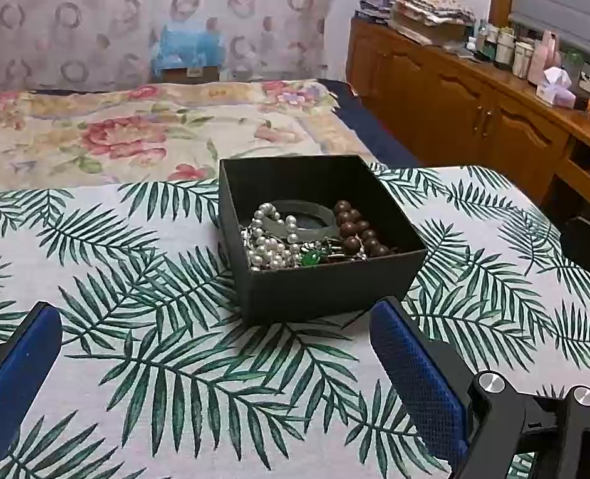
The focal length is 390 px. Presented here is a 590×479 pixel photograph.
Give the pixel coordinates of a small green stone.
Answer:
[309, 256]

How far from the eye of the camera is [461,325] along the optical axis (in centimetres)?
28.5

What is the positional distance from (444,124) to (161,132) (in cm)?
120.0

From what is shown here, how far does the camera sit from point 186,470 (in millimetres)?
178

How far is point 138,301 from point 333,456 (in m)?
0.168

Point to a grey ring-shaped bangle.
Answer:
(302,211)

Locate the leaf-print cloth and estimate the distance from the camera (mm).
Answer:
(155, 370), 219 mm

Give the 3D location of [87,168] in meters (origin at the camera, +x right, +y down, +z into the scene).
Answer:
(-0.513, -0.171, 0.848)

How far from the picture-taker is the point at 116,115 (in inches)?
43.57

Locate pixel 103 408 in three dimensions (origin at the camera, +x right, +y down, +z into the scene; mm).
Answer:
(-106, 104, 192)

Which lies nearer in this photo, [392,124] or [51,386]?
[51,386]

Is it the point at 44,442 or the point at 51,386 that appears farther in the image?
the point at 51,386

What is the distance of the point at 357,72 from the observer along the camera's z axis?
2.136 meters

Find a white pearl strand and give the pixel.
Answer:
(271, 242)

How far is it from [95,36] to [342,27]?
4.683ft

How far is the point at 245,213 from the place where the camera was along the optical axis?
1.106 ft

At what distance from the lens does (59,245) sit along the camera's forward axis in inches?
10.93

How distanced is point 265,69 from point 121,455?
215.6 centimetres

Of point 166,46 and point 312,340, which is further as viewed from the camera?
point 166,46

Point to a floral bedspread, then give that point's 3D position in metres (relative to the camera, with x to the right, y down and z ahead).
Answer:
(143,136), at (-0.434, -0.297, 1.022)

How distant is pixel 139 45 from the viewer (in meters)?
1.727

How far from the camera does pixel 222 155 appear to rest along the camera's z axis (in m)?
0.996
